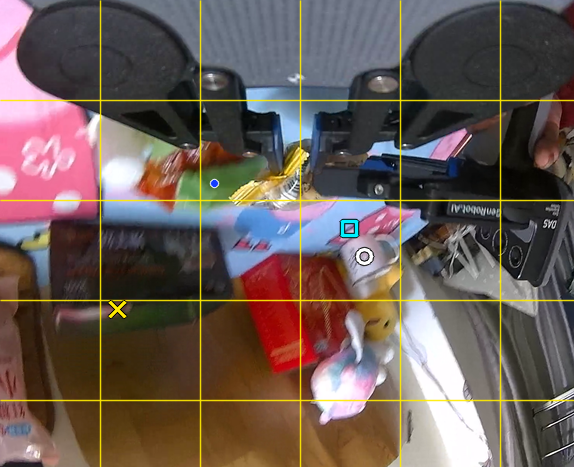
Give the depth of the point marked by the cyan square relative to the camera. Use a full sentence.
The z-distance from the camera to the point marked by the cyan square is 514 millimetres.
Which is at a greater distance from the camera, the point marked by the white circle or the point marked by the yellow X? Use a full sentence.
Measured from the camera, the farther of the point marked by the white circle and the point marked by the yellow X is the point marked by the white circle.
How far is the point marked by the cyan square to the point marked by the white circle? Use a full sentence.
The direct distance between the point marked by the cyan square and the point marked by the white circle works out to 83 millimetres.
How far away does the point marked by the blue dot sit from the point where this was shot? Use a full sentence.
Measured from the camera, the point marked by the blue dot is 224 millimetres away.
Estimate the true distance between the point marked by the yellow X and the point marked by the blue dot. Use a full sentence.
The direct distance between the point marked by the yellow X and the point marked by the blue dot works out to 148 millimetres.
